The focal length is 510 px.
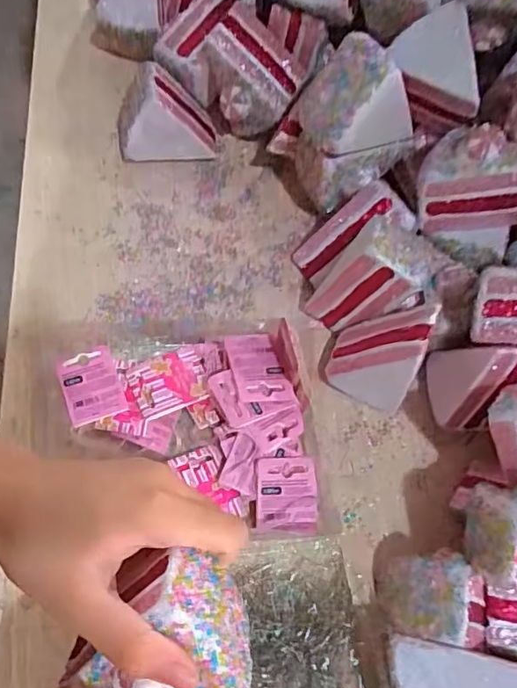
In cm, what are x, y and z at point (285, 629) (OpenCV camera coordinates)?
(1.7, 20.0, 33.3)

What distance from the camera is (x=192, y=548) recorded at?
0.211 metres

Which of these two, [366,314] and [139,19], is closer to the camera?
[366,314]

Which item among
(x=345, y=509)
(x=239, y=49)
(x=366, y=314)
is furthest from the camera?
(x=239, y=49)

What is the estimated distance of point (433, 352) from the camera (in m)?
0.441

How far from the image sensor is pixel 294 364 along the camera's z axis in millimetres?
382

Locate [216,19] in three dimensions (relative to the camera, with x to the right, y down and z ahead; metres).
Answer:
(-0.048, -0.268, 0.503)

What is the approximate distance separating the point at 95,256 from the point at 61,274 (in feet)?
0.112

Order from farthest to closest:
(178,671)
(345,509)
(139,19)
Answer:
(139,19) → (345,509) → (178,671)

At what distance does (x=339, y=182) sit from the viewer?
47.6 centimetres

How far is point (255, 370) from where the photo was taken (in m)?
0.394

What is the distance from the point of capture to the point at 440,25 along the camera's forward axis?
1.557 ft

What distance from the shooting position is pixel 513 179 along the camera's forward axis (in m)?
0.435

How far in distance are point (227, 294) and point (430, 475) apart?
0.721 ft

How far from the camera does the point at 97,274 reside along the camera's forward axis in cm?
44.4

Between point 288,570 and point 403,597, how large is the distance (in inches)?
2.95

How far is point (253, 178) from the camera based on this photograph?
0.525 meters

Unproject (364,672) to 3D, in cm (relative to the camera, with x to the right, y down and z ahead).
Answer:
(7.1, 23.0, 33.8)

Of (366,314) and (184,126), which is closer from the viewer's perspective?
(366,314)

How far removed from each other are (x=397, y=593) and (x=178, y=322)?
0.263m

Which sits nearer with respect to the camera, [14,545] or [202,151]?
[14,545]

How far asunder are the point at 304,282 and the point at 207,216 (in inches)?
4.20

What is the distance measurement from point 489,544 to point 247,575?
5.92 inches
